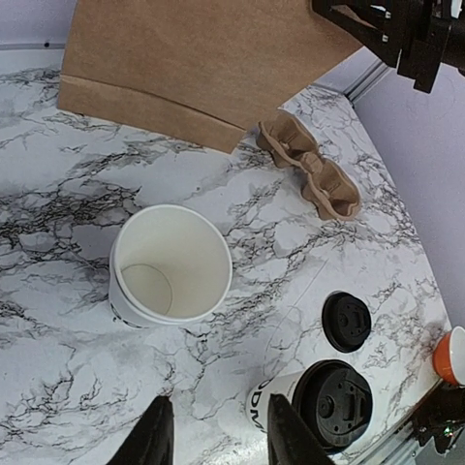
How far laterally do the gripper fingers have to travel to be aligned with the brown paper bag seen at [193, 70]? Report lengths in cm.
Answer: Left by 3 cm.
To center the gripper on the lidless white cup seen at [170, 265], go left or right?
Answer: Left.
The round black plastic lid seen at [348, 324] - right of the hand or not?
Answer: Yes.
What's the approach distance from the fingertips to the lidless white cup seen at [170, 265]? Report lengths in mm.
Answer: About 212 mm.
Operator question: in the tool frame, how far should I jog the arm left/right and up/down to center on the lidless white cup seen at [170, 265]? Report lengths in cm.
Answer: Left by 5 cm / down by 7 cm.
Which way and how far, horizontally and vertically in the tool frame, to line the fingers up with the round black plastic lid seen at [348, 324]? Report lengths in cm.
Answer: Right by 18 cm / down by 19 cm.
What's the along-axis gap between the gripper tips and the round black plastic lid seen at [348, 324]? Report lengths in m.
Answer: About 0.27 m.
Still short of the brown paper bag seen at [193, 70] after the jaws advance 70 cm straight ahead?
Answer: No.
